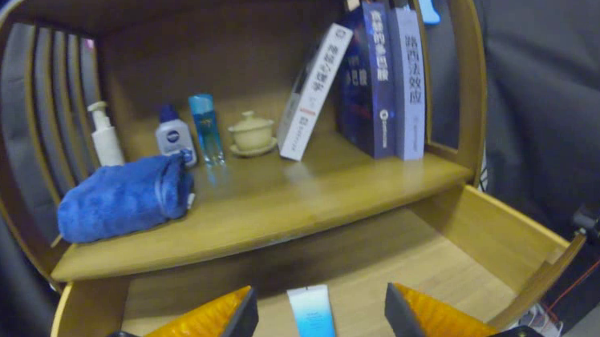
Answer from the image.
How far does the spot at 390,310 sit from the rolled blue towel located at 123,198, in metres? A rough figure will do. Around 0.27 m.
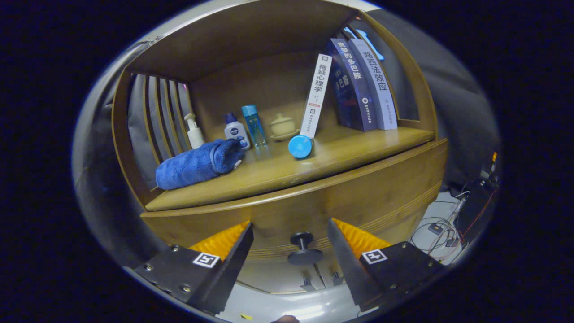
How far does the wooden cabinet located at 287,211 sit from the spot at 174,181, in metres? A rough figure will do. Around 0.22 m.
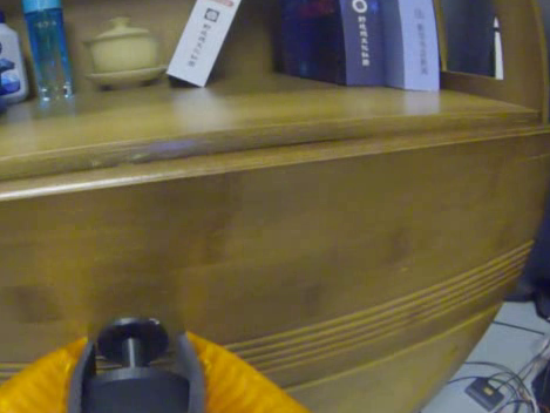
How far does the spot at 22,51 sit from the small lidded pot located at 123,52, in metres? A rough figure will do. Around 0.14 m.
